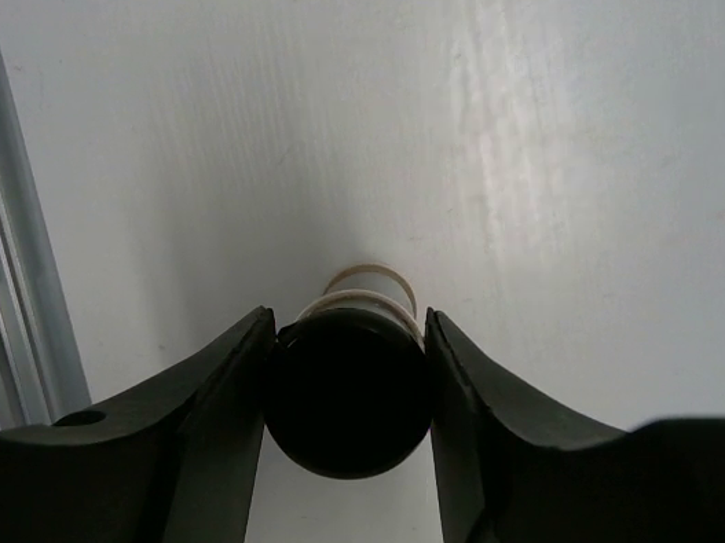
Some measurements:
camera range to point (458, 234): 24 cm.
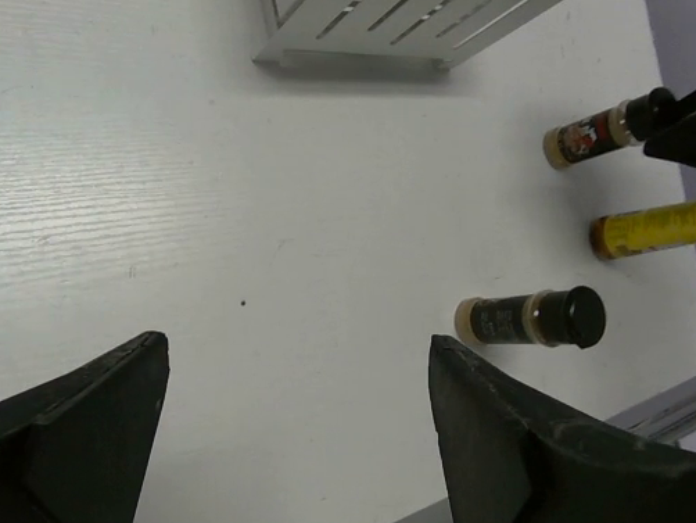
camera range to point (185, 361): 31 cm.
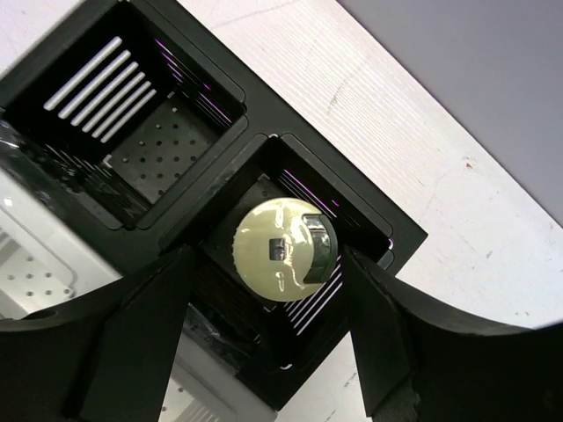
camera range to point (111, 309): 8 cm.
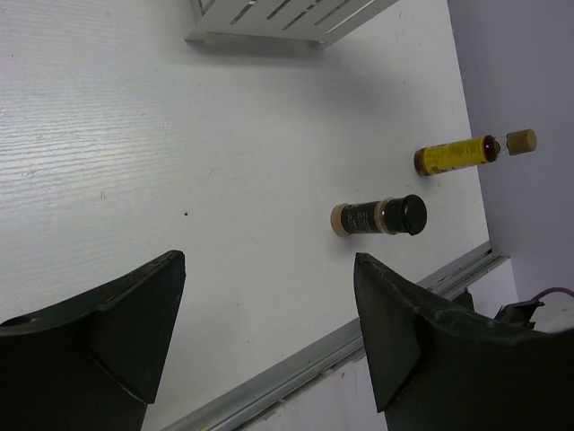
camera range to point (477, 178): 66 cm.
